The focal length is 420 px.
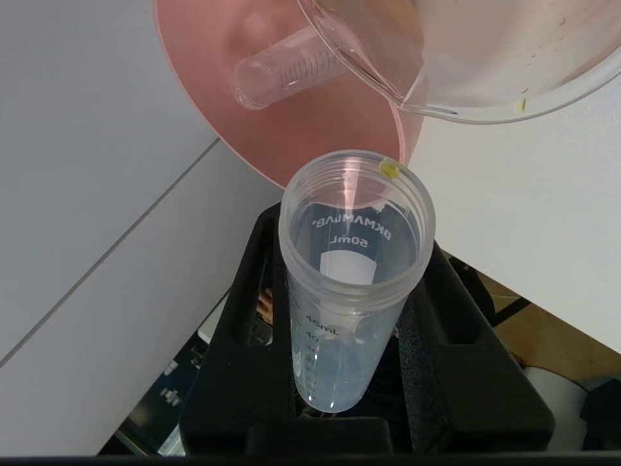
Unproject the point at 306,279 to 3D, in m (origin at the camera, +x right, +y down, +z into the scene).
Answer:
(-0.001, 0.010, 0.088)

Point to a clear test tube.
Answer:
(348, 292)

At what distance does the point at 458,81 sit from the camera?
0.110 metres

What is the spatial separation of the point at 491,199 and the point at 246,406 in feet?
0.852

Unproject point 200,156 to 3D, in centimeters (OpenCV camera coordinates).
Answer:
(-11.3, -7.9, 42.9)

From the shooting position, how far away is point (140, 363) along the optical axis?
562mm

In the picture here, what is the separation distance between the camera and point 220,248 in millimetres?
602

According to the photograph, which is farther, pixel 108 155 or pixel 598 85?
pixel 108 155

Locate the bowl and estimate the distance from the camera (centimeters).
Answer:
(309, 136), 27.4 centimeters

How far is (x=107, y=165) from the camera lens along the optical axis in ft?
1.057

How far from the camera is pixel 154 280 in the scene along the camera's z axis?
0.479m

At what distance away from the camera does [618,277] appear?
0.882 ft

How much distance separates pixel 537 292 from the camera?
0.334 m

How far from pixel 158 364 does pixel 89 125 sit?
0.436 meters

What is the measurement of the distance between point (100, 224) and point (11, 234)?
74 mm

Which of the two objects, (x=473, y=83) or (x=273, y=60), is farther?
(x=273, y=60)

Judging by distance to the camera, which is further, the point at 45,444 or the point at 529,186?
the point at 45,444

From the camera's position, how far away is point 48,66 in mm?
242
